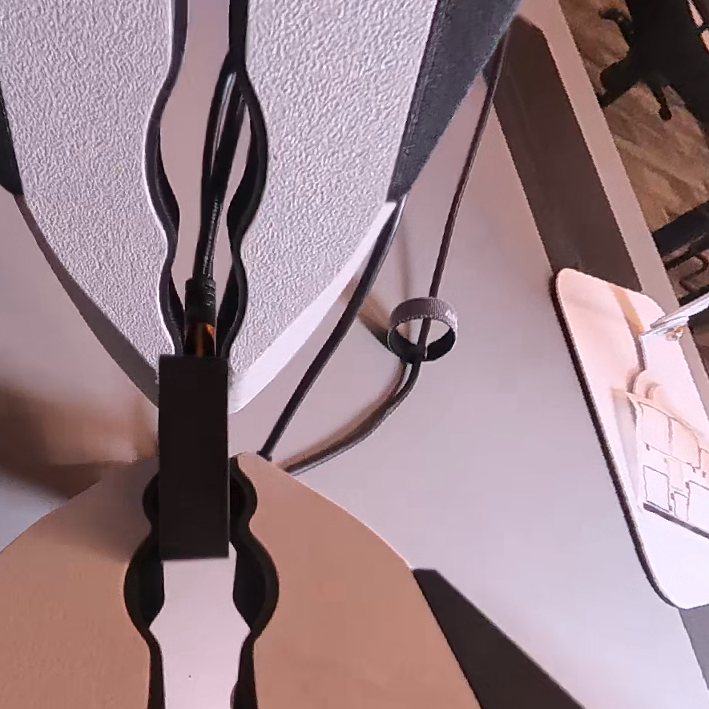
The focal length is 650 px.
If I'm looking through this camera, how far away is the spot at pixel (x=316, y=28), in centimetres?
Depth: 10.6 centimetres.

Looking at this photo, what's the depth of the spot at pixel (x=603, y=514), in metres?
About 0.398 metres.

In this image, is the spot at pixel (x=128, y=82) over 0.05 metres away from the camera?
Yes.

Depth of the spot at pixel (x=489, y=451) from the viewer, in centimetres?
Approximately 34.7 centimetres.

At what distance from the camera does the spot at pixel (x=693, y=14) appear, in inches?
111.6 inches, roughly.

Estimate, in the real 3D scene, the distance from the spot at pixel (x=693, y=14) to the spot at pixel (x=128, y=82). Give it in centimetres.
Straight line: 310.6 centimetres.

